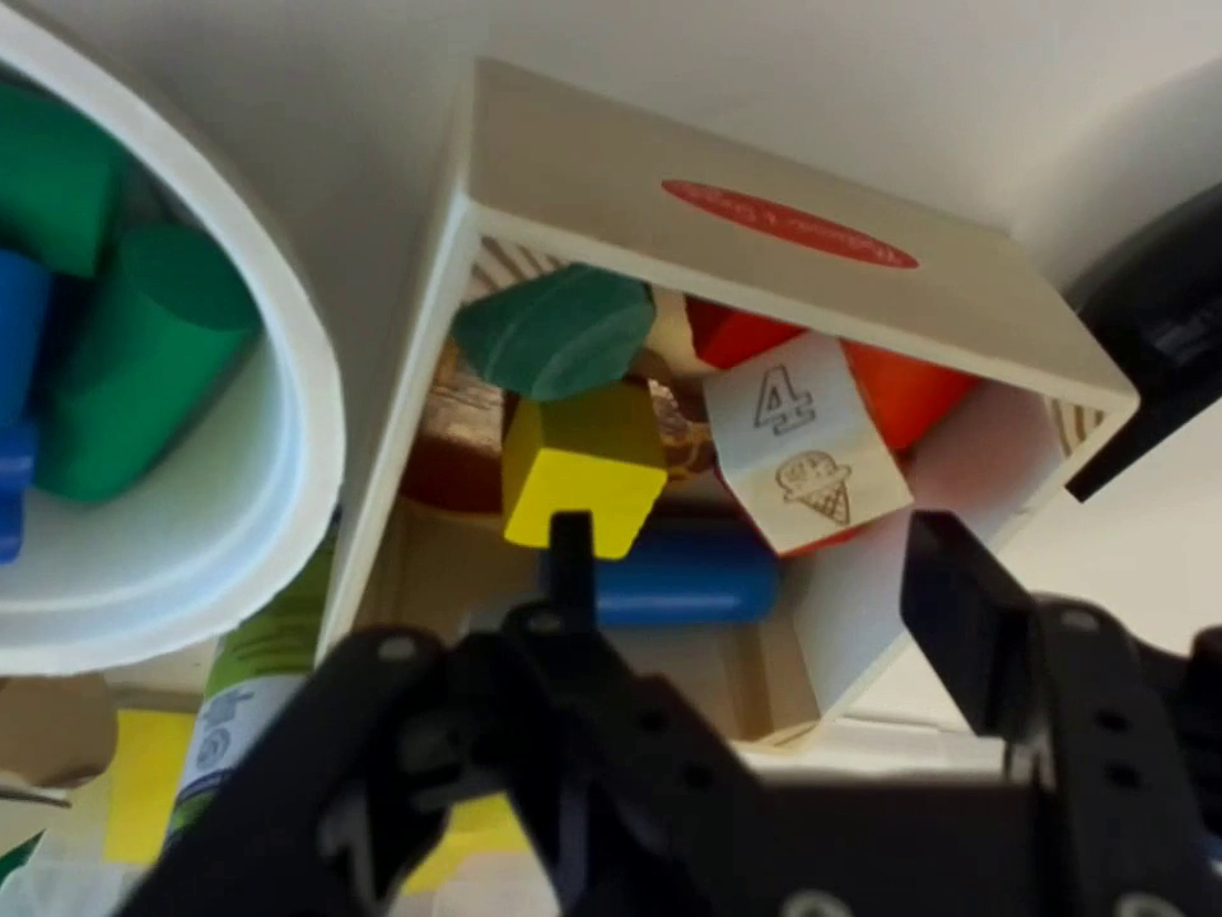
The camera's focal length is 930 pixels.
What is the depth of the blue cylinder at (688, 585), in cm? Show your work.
True size ≈ 2.7 cm
Edge pixels: (688, 517), (688, 624)
Size in pixels = 624 - 517 = 107 px
Distance from the camera = focal length × true size / size in pixels = 930 × 2.7 / 107 = 23.5 cm
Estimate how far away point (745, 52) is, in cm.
18.1
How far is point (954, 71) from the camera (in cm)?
18.6
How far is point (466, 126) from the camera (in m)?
0.16
